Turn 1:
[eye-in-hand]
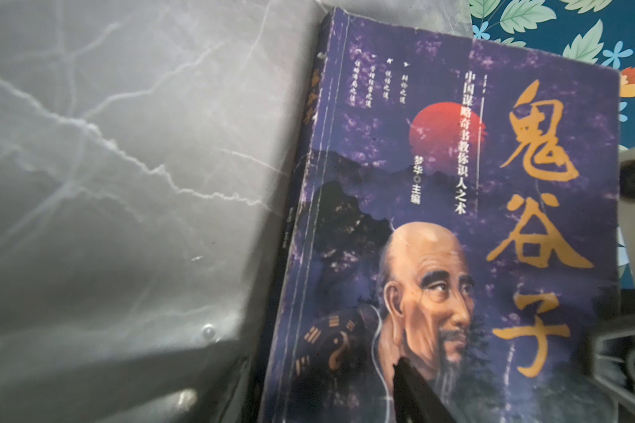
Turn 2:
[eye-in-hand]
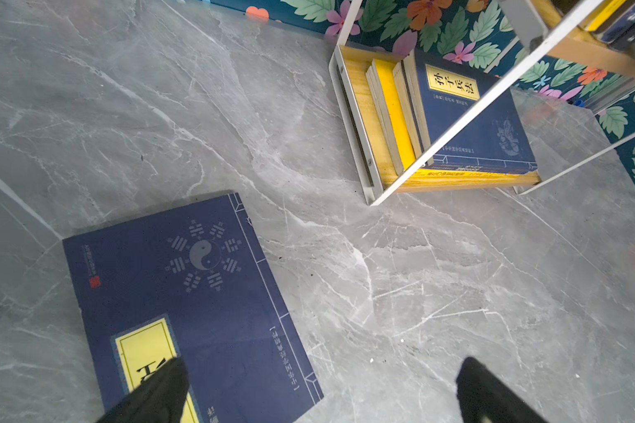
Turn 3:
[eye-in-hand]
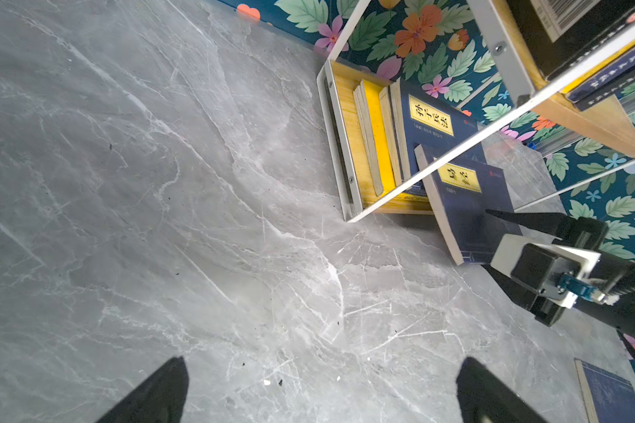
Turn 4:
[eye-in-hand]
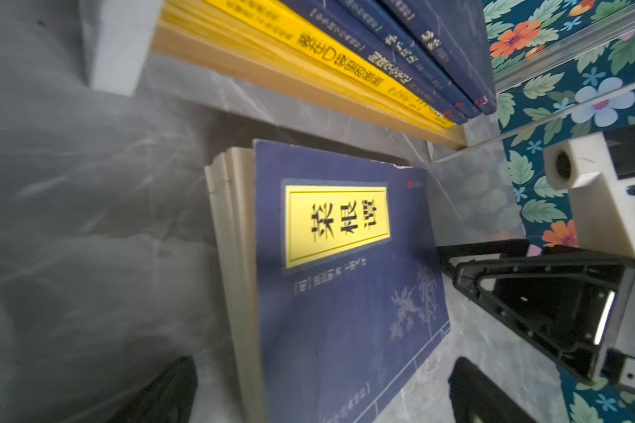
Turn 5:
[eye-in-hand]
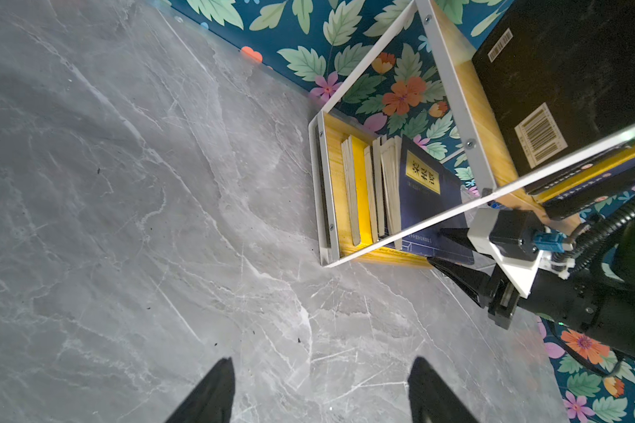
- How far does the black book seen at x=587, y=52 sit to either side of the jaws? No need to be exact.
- right by 183 millimetres
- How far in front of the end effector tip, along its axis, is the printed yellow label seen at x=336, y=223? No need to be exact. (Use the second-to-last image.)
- about 48 millimetres
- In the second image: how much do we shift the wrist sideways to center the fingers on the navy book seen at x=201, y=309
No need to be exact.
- left by 94 millimetres
